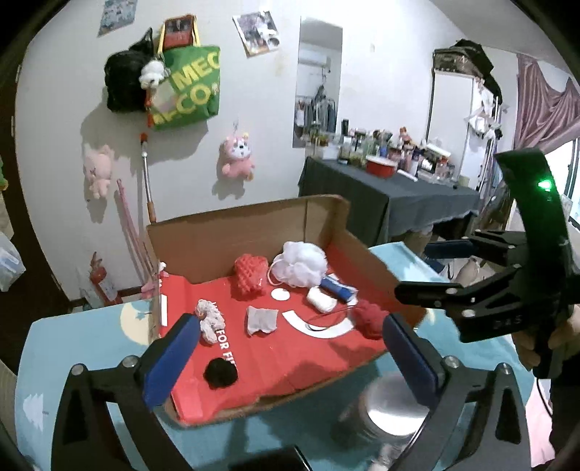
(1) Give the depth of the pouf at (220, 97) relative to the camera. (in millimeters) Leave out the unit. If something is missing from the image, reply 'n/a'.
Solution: n/a
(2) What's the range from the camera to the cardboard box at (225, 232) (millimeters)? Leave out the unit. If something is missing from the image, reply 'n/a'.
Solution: 355
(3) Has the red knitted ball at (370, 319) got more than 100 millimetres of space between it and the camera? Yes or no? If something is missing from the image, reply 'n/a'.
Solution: yes
